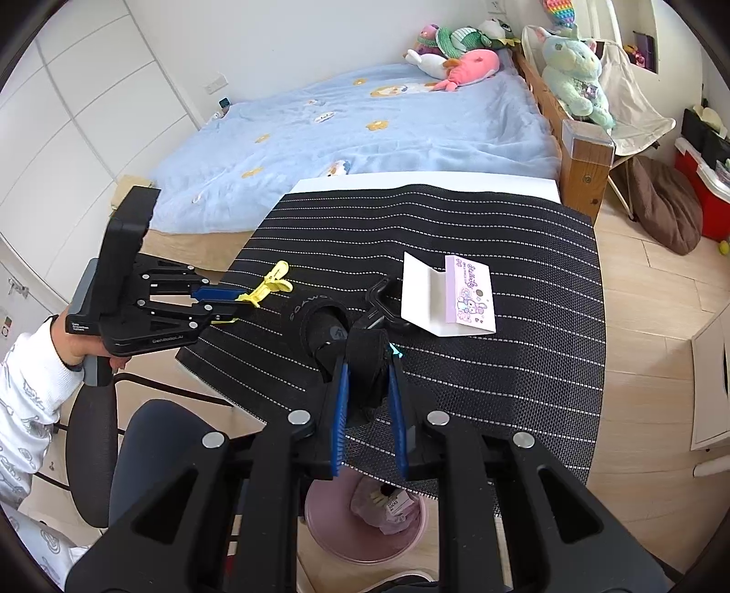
<question>the point at (480, 302) further from lens than the point at (161, 361)
(A) Yes
(B) No</question>
<answer>B</answer>
<question>How far into the scene is the point at (420, 463), counting from the camera?
(A) 6.7 cm
(B) 4.1 cm</question>
<answer>A</answer>
<question>The point at (186, 122) is how far from the camera?
(A) 85.3 cm
(B) 164.7 cm</question>
<answer>B</answer>
<question>How far apart are the point at (251, 141) and the point at (556, 403) in real space, point to point?
(A) 62.1 cm
(B) 125.4 cm
(C) 43.7 cm
(D) 88.3 cm</question>
<answer>B</answer>
<question>Pick the nearer of the point at (205, 152) and the point at (556, 403).
(A) the point at (556, 403)
(B) the point at (205, 152)</question>
<answer>A</answer>
<question>please estimate depth for the point at (251, 141)
(A) 208.5 cm
(B) 97.8 cm
(C) 444.3 cm
(D) 946.7 cm</question>
<answer>B</answer>
